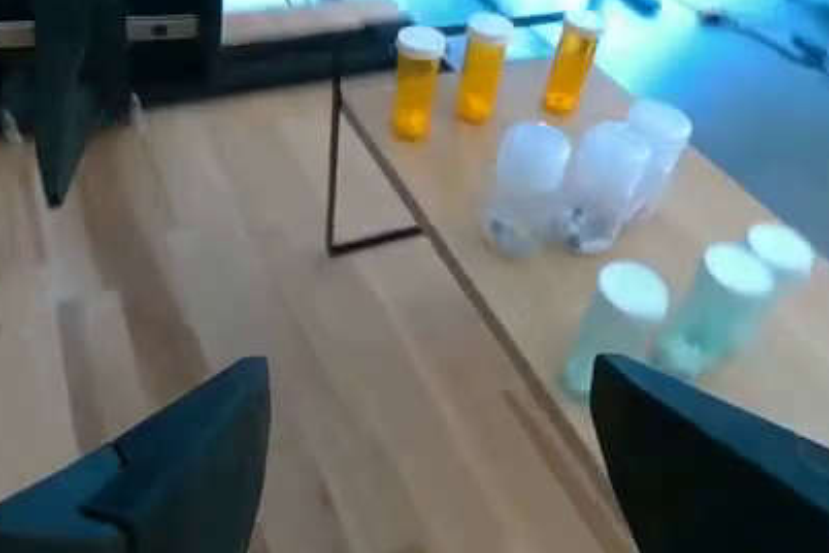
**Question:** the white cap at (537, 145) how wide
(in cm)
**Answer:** 3.1

